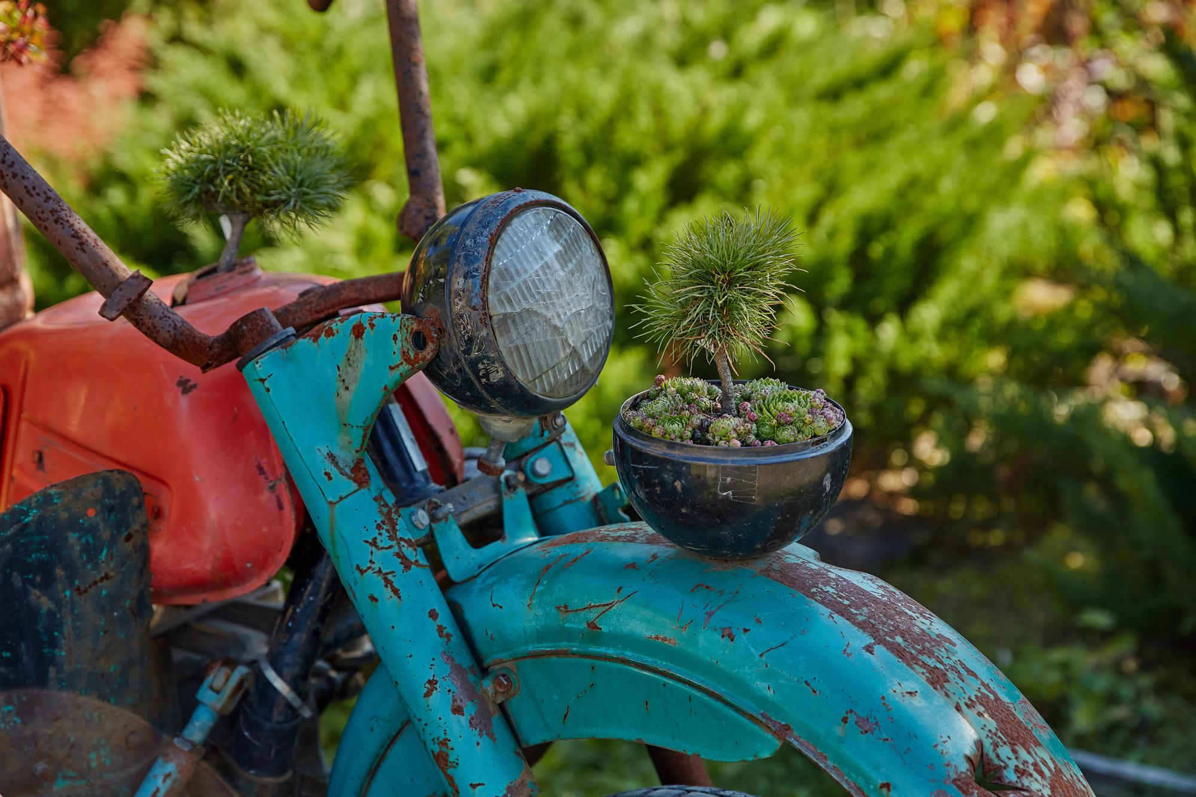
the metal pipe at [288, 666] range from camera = 5 feet
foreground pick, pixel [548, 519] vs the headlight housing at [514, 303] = The headlight housing at [514, 303]
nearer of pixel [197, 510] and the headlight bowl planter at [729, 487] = The headlight bowl planter at [729, 487]
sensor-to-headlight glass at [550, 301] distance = 4 feet
